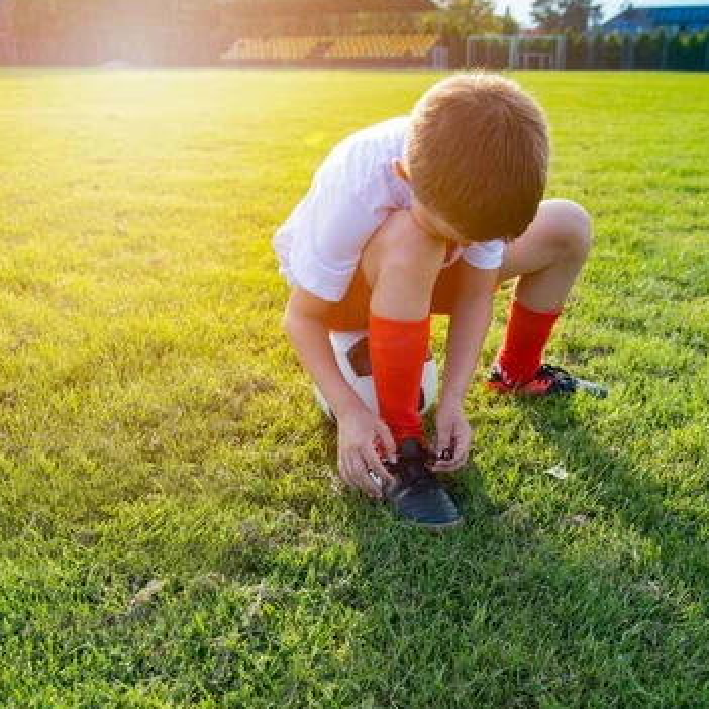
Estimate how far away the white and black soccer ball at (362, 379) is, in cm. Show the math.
Edges: (314, 387), (438, 387)
Physical size ~ 31.6 cm
Size in the image = 438 - 314 = 124 px
Focal length ~ 750 px
Distance = focal length * physical size / size in the image = 750 * 31.6 / 124 = 191.1 cm
